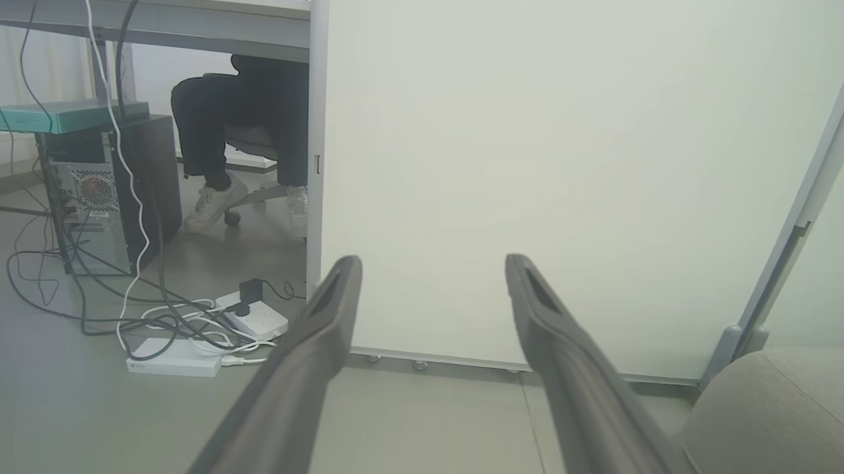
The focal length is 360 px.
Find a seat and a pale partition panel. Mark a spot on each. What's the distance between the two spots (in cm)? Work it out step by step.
Seat: pixel (794, 414), depth ≈ 45.8 cm
Pale partition panel: pixel (557, 142), depth ≈ 67.0 cm
Offset across the image ≈ 49.2 cm
Depth offset = 67.0 - 45.8 = 21.2 cm
Straight-line distance = √(offset across the image² + depth offset²) = √(49.2² + 21.2²) = 53.6 cm
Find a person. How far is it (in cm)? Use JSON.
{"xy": [248, 105], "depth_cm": 130.5}
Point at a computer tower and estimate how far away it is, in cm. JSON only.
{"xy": [100, 193], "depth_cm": 101.1}
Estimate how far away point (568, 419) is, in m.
0.063
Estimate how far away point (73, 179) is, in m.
0.979
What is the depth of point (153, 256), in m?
1.255
